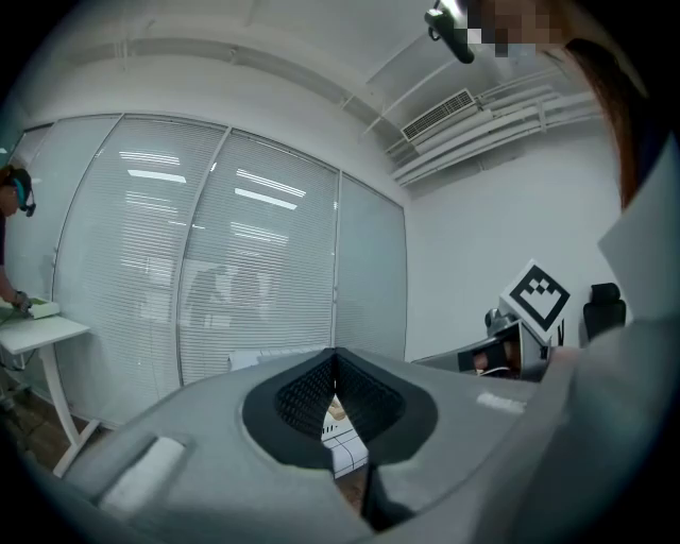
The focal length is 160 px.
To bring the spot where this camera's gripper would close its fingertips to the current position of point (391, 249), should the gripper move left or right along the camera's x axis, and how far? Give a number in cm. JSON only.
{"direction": "right", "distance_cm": 58.5}

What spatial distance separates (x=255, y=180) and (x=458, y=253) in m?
2.031

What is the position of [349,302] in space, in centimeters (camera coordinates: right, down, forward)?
(8.8, 27.1, 133.2)

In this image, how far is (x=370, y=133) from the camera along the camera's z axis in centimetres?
187.3

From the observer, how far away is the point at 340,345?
1.239 metres

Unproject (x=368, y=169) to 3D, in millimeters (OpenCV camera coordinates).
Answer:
(351, -1197, 1703)

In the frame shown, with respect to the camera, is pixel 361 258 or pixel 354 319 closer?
pixel 354 319

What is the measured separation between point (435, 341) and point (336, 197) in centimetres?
180.6

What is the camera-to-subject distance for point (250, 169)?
98.5 cm

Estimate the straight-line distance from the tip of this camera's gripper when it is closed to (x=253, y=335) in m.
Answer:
1.032

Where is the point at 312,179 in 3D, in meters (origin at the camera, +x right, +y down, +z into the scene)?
(-0.222, -0.792, 1.271)

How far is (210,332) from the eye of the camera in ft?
2.528

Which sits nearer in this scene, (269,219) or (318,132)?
(269,219)

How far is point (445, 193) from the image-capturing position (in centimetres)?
170.8

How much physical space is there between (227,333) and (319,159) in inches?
61.52

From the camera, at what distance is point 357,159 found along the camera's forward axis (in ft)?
5.323

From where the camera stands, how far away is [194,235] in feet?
2.530

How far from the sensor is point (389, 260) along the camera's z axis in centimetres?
168.7

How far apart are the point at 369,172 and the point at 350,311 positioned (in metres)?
1.572

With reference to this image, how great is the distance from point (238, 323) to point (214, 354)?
0.250 m

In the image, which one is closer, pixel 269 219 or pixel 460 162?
pixel 269 219

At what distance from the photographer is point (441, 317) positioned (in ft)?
4.981

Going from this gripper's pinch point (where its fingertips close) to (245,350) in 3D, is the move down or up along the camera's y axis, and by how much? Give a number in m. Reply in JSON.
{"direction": "down", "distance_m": 0.450}

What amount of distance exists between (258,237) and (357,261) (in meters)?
0.842

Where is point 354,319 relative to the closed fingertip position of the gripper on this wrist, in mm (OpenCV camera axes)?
(128, 370, 1232)

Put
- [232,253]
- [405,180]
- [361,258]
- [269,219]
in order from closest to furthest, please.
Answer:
[232,253] < [269,219] < [361,258] < [405,180]

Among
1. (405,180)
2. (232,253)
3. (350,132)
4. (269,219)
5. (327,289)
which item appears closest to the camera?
(232,253)
